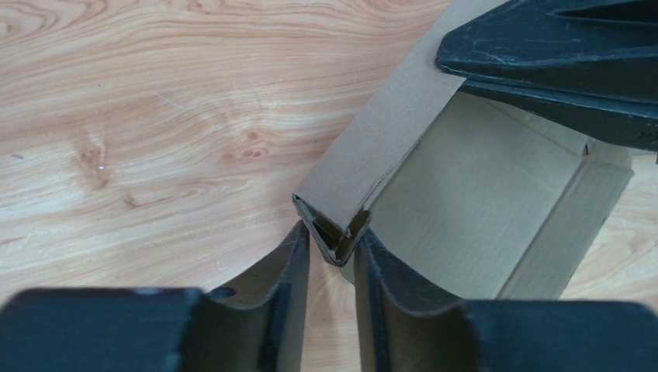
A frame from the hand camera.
In this image, the depth of pixel 466,292 is roughly 19 cm.
When pixel 337,346 and pixel 362,19 are compared by camera distance, the farther is pixel 362,19.
Pixel 634,206 has a depth from the camera of 21 cm.
The scene depth at pixel 614,158 is 21 cm.
From the viewpoint of this photo, pixel 209,147 is 20 cm away.
The camera sees pixel 531,198 at a depth of 20 cm.
